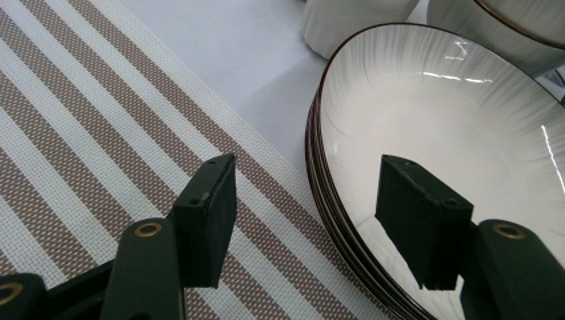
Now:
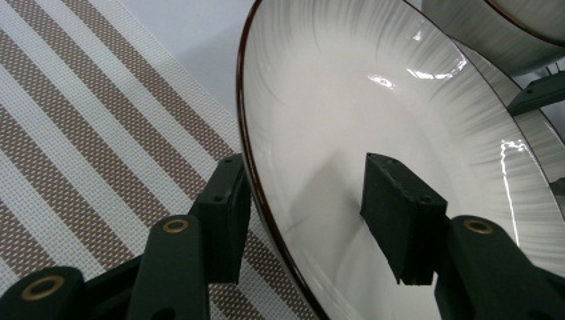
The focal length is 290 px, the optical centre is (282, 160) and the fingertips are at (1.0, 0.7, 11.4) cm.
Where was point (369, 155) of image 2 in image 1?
[385, 156]
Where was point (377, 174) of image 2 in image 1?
[395, 176]
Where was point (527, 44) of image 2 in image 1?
[533, 49]
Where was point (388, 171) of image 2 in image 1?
[407, 173]
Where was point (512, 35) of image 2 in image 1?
[518, 40]
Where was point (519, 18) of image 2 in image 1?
[521, 25]
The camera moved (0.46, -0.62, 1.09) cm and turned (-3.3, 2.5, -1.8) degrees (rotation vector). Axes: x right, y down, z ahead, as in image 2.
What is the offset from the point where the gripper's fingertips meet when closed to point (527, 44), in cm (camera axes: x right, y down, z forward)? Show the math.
Same point in image 1: (533, 49)
Lens distortion: small
With the camera's turn undone = (533, 49) rotated by (3.3, -2.5, 1.8) degrees = (521, 42)
Shift in x = 521 - 527 = -6 px, too small to triangulate
Depth by eye: about 17.6 cm
Right of the camera = (x - centre x) * depth / focal length = (527 - 282) * 17.6 / 290 = 14.9 cm
Down from the camera = (y - centre y) * depth / focal length = (44 - 160) * 17.6 / 290 = -7.0 cm
Offset = (right, down, depth) - fingertips = (14.9, -7.0, 17.6) - (1.0, 0.7, 11.4) = (13.9, -7.7, 6.2) cm
Between the fingers? no
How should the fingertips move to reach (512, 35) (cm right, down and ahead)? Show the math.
Same point in image 1: (518, 40)
Lens distortion: small
With the camera's turn undone = (518, 40) rotated by (3.3, -2.5, 1.8) degrees = (507, 32)
Shift in x = 507 - 512 = -5 px, too small to triangulate
Depth by eye: about 17.4 cm
Right of the camera = (x - centre x) * depth / focal length = (512 - 282) * 17.4 / 290 = 13.8 cm
Down from the camera = (y - centre y) * depth / focal length = (35 - 160) * 17.4 / 290 = -7.5 cm
Offset = (right, down, depth) - fingertips = (13.8, -7.5, 17.4) - (1.0, 0.7, 11.4) = (12.8, -8.2, 6.0) cm
Between the fingers? no
